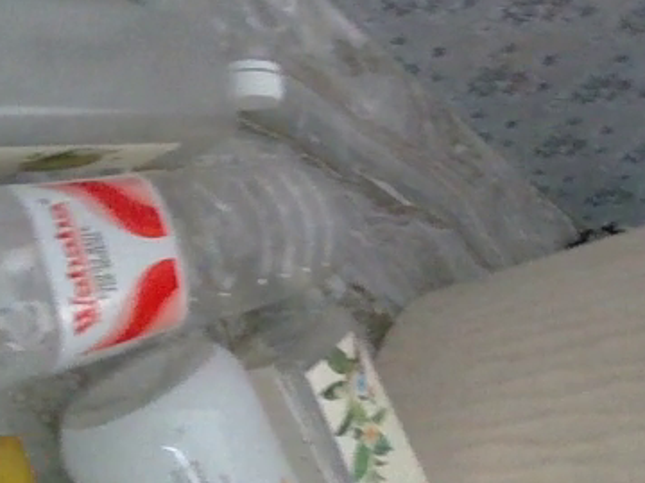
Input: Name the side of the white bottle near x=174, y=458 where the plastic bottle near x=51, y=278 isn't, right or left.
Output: right
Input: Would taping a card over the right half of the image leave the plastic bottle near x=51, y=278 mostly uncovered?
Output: yes
